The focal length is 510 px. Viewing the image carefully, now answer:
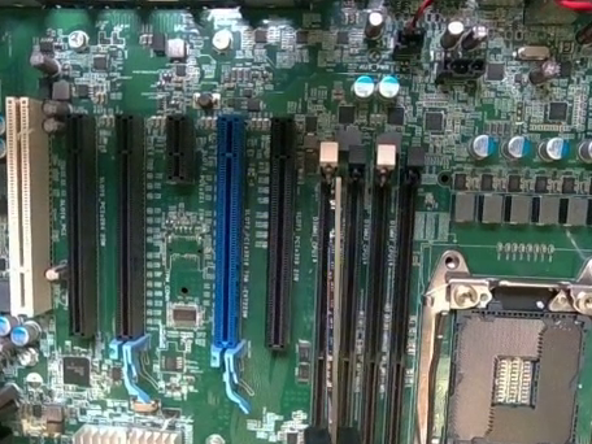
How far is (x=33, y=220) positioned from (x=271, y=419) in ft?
0.414

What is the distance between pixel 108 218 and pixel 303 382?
0.105 meters

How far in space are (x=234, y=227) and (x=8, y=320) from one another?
103mm

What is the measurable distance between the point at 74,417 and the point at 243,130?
144 millimetres

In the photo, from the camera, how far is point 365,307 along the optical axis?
0.668 feet

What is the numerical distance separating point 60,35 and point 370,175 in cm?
13.7

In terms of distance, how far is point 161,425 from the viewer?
0.213 m

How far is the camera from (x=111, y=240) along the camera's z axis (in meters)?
0.210

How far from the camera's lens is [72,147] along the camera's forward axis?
19.9 cm

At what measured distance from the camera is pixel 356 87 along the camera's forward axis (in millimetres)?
194

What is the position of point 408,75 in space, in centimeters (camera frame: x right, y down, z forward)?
(4.3, -5.6, 20.0)

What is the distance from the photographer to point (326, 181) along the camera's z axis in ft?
0.651

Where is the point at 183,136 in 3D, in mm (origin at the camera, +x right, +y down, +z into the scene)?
(-44, -33, 202)

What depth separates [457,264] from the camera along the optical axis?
20.1cm

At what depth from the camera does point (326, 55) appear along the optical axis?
0.202 m

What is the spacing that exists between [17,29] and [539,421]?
10.39 inches

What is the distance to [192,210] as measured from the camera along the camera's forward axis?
8.21 inches

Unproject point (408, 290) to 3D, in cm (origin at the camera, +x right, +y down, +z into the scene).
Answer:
(4.4, 2.7, 20.1)
